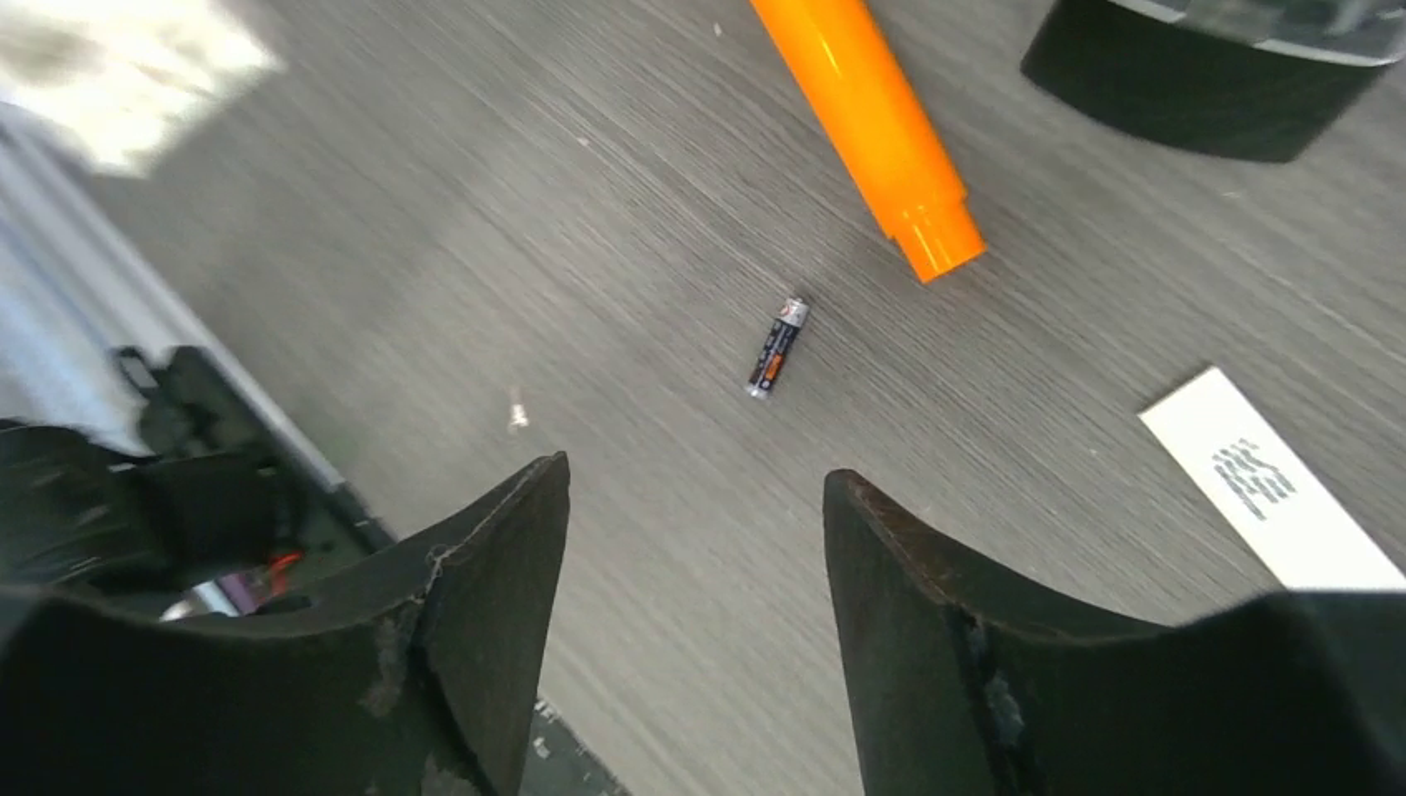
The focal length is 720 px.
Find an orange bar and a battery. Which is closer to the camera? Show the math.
Orange bar: at (828, 37), depth ≈ 24.7 cm
Battery: at (793, 314), depth ≈ 28.5 cm
Comparison: 24.7 < 28.5
Closer: orange bar
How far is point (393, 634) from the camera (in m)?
0.069
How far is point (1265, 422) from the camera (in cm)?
23.7
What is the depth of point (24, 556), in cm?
25.7
